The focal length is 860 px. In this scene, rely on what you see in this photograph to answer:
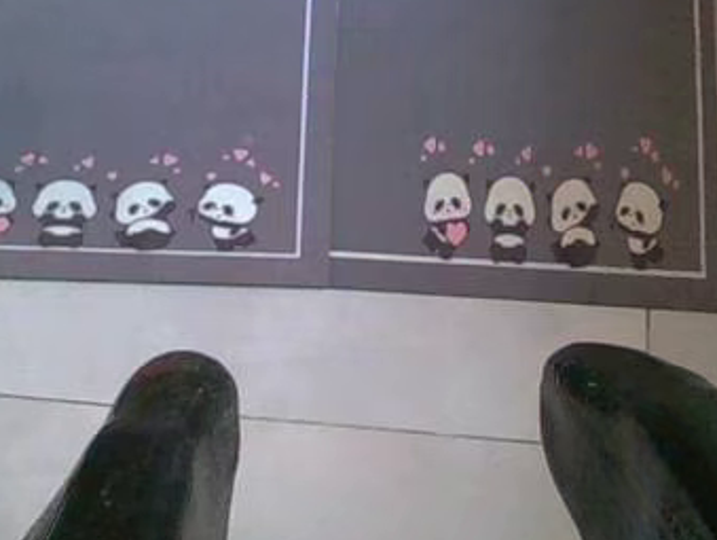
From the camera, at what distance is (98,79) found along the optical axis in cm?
68.8

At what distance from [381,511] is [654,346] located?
0.241 meters

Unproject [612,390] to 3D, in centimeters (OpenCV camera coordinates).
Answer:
(2.4, 1.2, 8.4)

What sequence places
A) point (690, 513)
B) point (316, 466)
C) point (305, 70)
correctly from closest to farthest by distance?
1. point (690, 513)
2. point (316, 466)
3. point (305, 70)

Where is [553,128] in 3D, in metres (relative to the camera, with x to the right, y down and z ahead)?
(0.152, -0.110, 0.692)

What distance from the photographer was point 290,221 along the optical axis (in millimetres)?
667

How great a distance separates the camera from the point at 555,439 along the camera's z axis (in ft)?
0.335

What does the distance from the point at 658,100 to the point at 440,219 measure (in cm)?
19.9

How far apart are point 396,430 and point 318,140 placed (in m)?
0.234

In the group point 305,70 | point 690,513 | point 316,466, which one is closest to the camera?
point 690,513

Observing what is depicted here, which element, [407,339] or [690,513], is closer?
[690,513]

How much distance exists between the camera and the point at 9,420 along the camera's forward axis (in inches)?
24.81

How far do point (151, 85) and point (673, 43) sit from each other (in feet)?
1.379

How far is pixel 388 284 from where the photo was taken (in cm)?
66.1

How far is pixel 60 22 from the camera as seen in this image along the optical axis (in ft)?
2.294

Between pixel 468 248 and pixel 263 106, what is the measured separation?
197 mm

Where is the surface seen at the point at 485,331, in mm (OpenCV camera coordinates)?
(95, 48, 656)

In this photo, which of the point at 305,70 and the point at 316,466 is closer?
the point at 316,466

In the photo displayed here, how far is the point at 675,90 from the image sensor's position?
0.704 m

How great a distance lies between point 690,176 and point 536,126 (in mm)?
125

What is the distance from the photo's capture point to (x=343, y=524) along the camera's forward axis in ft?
2.038

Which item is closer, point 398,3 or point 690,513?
point 690,513

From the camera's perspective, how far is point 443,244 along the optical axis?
2.194 ft
